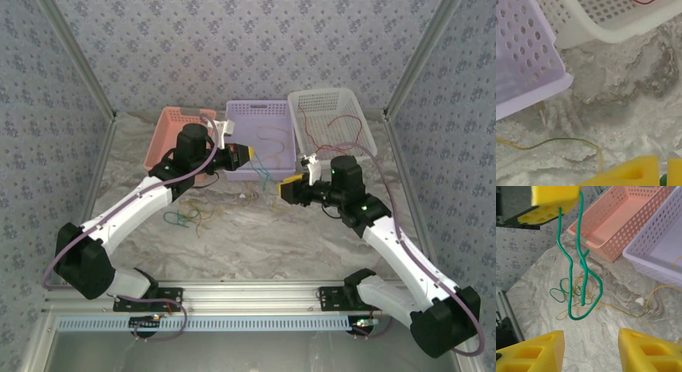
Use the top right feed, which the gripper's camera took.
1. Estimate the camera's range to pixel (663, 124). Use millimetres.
It's roughly 502 mm from the lens.
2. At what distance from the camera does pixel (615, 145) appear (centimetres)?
44.7 cm, roughly.
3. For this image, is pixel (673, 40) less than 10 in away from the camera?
no
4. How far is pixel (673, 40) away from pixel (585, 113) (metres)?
It's about 0.227 m.
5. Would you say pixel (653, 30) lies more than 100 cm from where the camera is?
no
